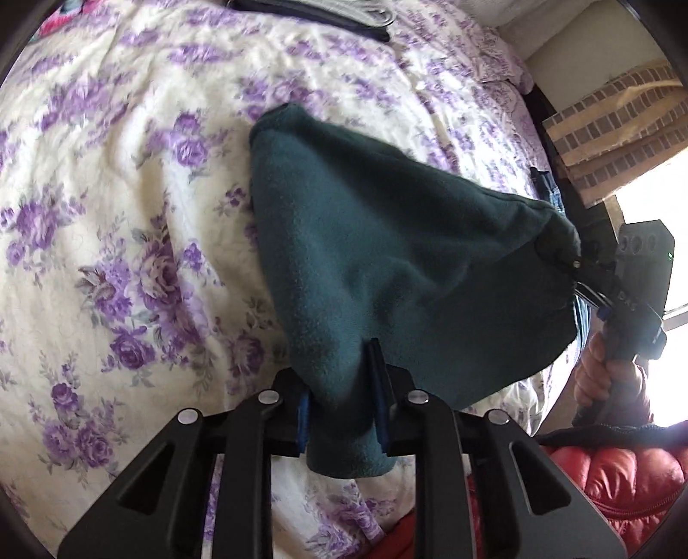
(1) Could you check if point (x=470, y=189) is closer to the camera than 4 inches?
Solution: No
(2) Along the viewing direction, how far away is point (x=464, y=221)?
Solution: It's about 5.8 inches away.
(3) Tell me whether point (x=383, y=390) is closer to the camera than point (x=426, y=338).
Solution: Yes
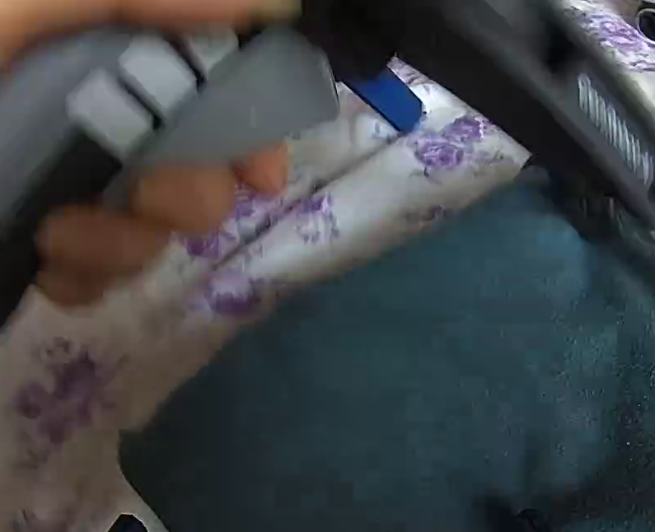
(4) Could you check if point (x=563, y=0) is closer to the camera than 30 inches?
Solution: Yes
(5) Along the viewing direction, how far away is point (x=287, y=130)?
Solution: It's about 4.8 inches away.
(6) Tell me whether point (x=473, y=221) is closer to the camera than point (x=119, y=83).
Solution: No
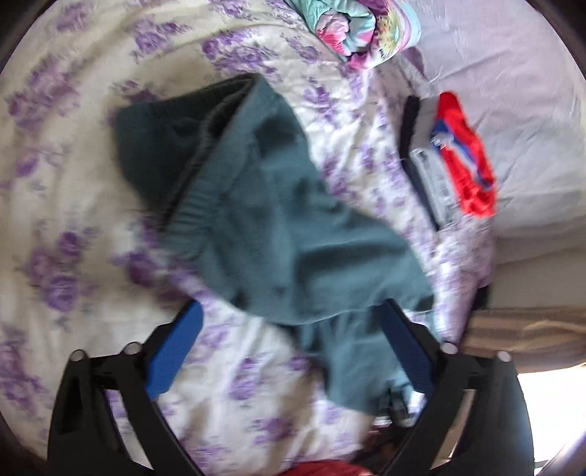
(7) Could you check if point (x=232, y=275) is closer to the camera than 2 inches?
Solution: No
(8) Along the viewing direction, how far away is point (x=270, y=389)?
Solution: It's about 6.4 inches away.
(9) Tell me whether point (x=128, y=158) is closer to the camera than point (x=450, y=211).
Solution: Yes
